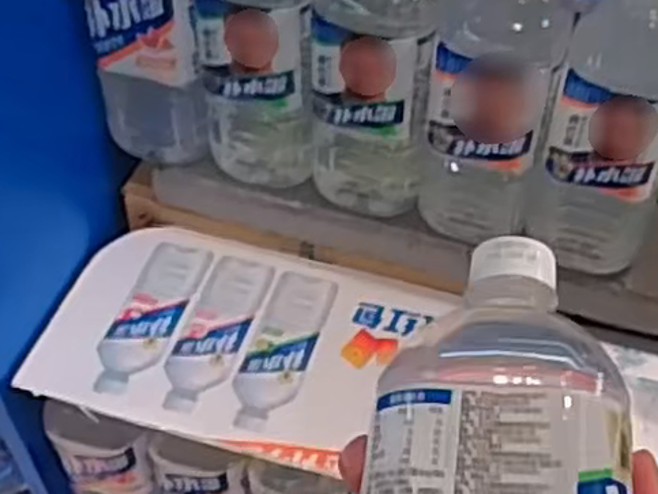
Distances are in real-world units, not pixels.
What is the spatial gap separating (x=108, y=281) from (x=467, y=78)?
1.097 feet

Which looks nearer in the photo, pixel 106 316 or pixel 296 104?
pixel 296 104

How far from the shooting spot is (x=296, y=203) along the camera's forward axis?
2.288 ft

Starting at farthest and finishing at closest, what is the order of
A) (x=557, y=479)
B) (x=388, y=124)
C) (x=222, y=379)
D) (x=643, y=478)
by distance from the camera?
(x=222, y=379) > (x=388, y=124) > (x=643, y=478) > (x=557, y=479)

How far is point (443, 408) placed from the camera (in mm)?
265

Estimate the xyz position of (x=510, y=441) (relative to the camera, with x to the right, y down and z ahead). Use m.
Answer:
(0.051, 0.054, 0.255)

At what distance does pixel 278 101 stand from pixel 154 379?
0.215 meters

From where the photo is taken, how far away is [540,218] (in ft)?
2.072

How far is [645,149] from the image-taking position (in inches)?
21.74

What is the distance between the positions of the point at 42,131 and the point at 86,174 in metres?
0.076

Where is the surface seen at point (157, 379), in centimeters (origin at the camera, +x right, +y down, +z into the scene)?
(-12.1, 9.4, 67.3)

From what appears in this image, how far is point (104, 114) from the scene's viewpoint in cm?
71.2

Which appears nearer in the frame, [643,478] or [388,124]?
[643,478]

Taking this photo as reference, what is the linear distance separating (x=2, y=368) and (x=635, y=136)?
1.490ft

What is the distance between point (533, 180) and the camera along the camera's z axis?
0.611 m

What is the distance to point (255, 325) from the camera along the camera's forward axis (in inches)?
27.61

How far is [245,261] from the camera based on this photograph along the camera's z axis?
743mm

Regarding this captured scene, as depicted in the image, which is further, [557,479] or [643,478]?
[643,478]

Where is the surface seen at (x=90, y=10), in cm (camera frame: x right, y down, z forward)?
(-15.6, -15.6, 63.0)

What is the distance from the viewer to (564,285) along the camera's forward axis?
0.673 metres

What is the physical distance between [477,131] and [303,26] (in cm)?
12.9

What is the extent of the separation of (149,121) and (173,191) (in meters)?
0.057

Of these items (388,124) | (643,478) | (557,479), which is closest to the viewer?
(557,479)
